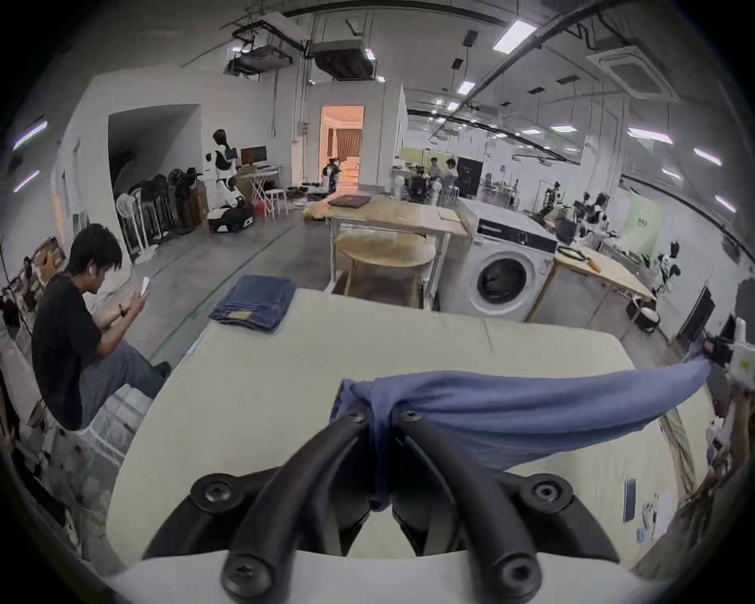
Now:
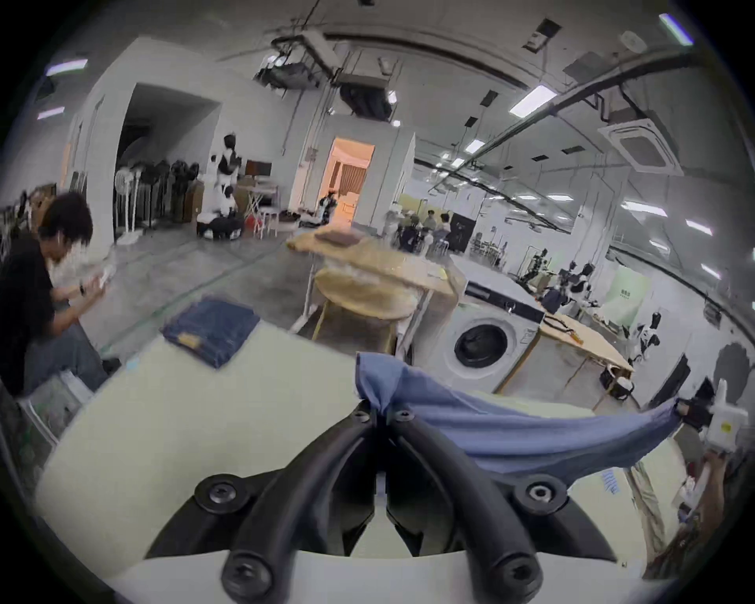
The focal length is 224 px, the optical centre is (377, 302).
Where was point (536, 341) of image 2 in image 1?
[554, 272]
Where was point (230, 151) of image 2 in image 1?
[223, 146]
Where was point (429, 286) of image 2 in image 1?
[445, 229]
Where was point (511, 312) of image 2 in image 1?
[524, 244]
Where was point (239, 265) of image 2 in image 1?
[259, 249]
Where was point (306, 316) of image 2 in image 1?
[334, 281]
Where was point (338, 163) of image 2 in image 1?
[331, 130]
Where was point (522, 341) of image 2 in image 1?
[541, 272]
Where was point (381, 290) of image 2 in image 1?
[399, 243]
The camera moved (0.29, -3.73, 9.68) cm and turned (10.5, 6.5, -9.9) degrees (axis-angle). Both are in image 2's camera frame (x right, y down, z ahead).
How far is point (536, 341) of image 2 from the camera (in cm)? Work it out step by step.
Match in image 1: (554, 272)
Lens distortion: too large to triangulate
Estimated depth ≈ 127.6 cm
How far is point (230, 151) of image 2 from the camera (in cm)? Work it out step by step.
Match in image 1: (223, 146)
Lens distortion: too large to triangulate
Estimated depth ≈ 216.9 cm
